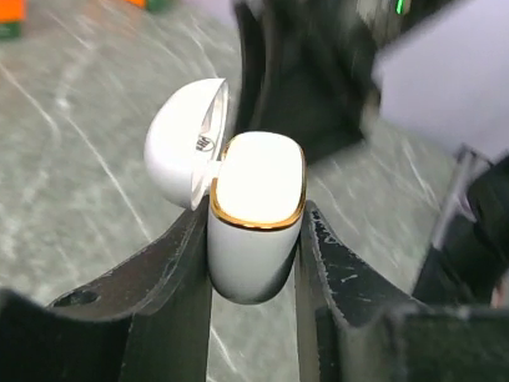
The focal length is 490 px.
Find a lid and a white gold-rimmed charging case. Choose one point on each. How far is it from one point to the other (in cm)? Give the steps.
Lid: at (187, 129), depth: about 11.5 cm
White gold-rimmed charging case: at (253, 182), depth: about 11.8 cm
Difference across the image: about 2.0 cm
Depth difference = 11.8 - 11.5 = 0.3 cm
Straight-line distance = sqrt(difference across the image^2 + depth difference^2) = sqrt(2.0^2 + 0.3^2) = 2.0 cm
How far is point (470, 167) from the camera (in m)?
0.75
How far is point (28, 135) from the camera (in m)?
0.49
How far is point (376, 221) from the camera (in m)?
0.58
